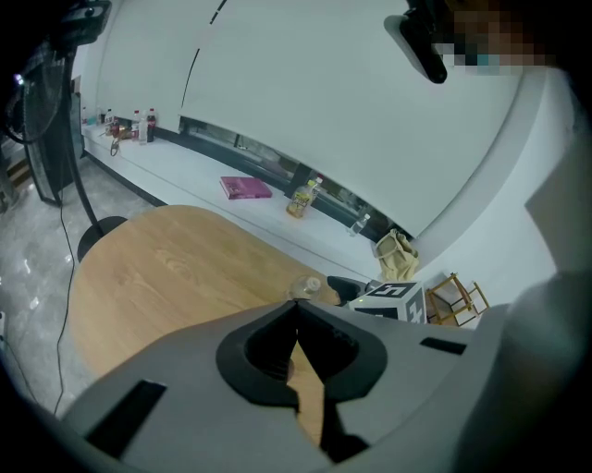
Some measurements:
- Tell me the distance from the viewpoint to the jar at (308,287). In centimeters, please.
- 27.9 centimeters
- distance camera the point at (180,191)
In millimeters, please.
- 623 millimeters
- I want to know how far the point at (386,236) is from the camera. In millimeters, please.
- 833 millimeters
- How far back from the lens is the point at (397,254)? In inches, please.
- 28.5 inches
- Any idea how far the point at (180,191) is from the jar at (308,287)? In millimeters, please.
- 814 millimeters
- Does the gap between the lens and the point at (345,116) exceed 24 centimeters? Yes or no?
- yes
